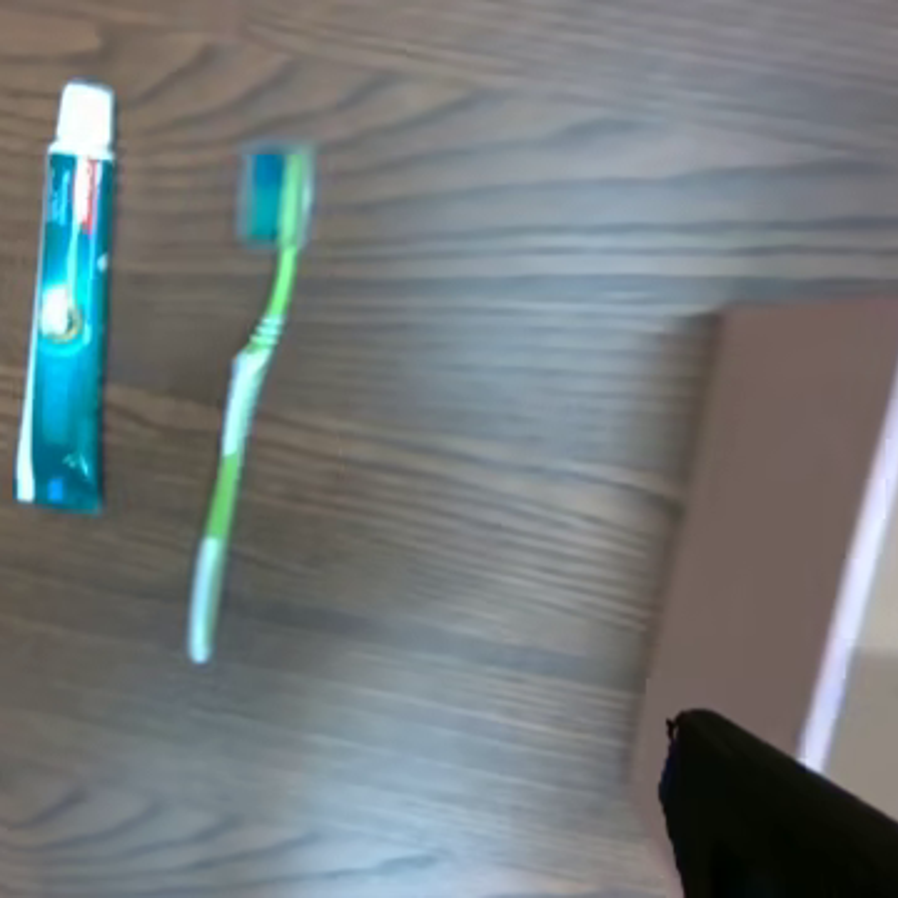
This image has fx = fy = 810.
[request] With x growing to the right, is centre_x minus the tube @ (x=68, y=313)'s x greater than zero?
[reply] yes
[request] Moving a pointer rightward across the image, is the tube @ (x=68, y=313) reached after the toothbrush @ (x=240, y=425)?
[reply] no
